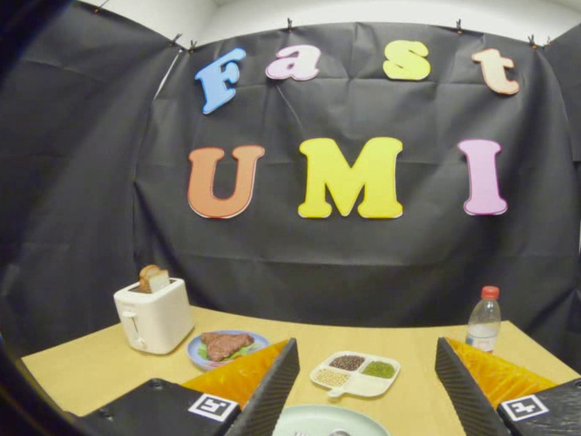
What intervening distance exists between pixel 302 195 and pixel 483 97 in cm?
85.7

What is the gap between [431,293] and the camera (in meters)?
0.778

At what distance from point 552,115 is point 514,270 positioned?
779 millimetres

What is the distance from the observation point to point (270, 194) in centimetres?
95.7

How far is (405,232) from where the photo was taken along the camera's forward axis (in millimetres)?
825

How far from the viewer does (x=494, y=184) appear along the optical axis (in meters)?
0.751

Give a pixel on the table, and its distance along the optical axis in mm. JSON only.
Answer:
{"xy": [420, 419], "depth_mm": 275}

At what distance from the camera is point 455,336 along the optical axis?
547mm

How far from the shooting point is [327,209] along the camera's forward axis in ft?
2.971

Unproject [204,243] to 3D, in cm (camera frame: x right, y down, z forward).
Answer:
(-32.7, 10.6, 98.7)

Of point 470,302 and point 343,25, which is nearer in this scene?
point 470,302

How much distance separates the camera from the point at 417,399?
0.331m

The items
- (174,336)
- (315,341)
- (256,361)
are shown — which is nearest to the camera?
(256,361)

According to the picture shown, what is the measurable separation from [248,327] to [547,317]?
40.95 inches

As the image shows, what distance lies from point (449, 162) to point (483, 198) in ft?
0.630

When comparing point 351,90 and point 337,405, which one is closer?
point 337,405

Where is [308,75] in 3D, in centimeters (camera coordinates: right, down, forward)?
(2.7, -66.5, 98.7)

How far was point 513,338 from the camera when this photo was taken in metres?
0.445
